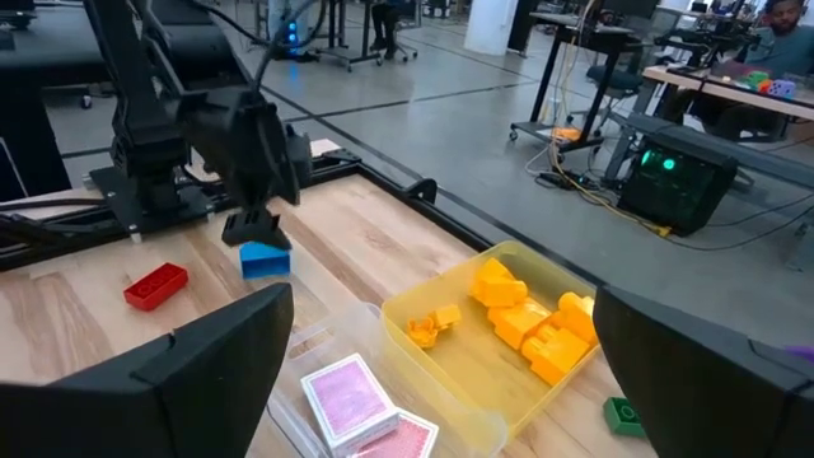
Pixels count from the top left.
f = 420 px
If this photo were mirrored top-to-bottom, would the pink-backed card @ (351, 405) appear on the left or right of the green brick @ (623, 421)? Return JSON. -> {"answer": "left"}
Along the image's horizontal, which way should someone push the green brick @ (623, 421) to move it toward the pink-backed card @ (351, 405), right or left? Return JSON. -> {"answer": "left"}
